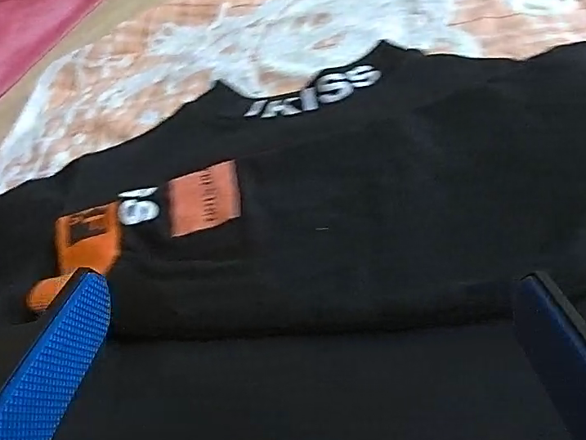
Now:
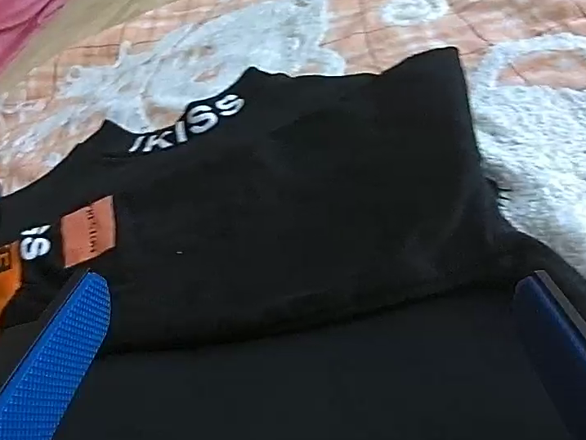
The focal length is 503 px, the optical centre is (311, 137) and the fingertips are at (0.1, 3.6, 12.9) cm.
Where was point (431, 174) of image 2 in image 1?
out of view
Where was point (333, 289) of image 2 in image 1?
[505, 280]
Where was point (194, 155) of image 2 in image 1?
[326, 126]
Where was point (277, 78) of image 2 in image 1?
[412, 54]
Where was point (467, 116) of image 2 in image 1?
out of view
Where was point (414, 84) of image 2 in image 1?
[564, 74]
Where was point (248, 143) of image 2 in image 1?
[388, 118]
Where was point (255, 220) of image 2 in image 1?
[408, 200]
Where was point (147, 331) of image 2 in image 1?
[284, 312]
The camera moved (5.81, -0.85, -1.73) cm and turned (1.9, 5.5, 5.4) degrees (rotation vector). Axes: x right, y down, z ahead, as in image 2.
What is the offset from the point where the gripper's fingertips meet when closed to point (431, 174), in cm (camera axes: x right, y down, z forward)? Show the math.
Match in image 1: out of view, so can't triangulate
Estimated depth ~ 24.3 cm
Right of the camera ~ 5.9 cm
Down from the camera ~ 1.9 cm
From the fingertips = (right, down, depth) - fingertips = (5.9, 1.9, 24.3) - (0.1, 3.6, 12.9) = (5.8, -1.7, 11.4) cm
Between the fingers? no
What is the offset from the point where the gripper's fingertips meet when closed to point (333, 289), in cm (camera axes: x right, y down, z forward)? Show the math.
Match in image 1: (505, 280)
Lens distortion: too large to triangulate
Estimated depth ~ 21.6 cm
Right of the camera ~ 1.0 cm
Down from the camera ~ 6.8 cm
From the fingertips = (right, down, depth) - fingertips = (1.0, 6.8, 21.6) - (0.1, 3.6, 12.9) = (0.9, 3.2, 8.7) cm
Between the fingers? no
